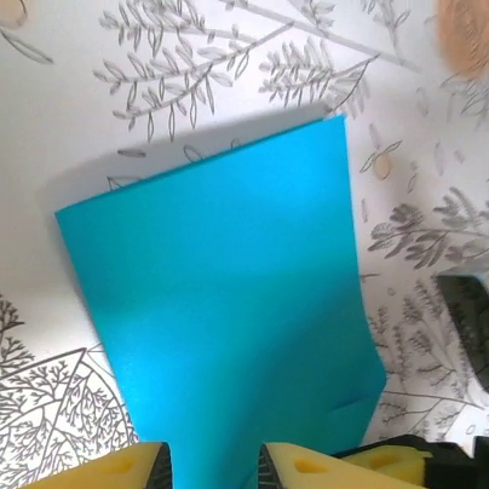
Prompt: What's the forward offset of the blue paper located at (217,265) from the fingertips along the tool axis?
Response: ~0.062 m.

